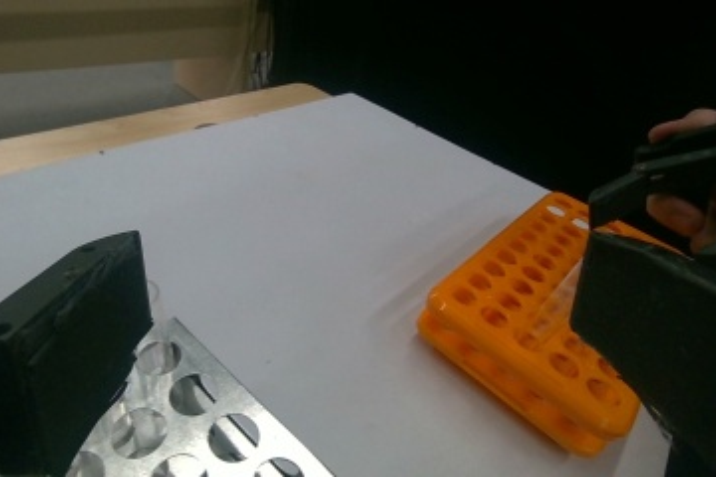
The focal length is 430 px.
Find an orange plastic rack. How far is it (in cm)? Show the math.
Pixel: (494, 318)
Edges: (484, 247), (631, 425)
Size in the image = √((631 − 484)² + (425 − 247)²) = 231 px
Actual size ≈ 13.8 cm
Distance from the camera = focal length × actual size ÷ size in the image = 430 × 13.8 ÷ 231 = 25.7 cm
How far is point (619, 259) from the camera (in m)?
0.078
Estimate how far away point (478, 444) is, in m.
0.249
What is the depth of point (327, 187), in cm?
44.4
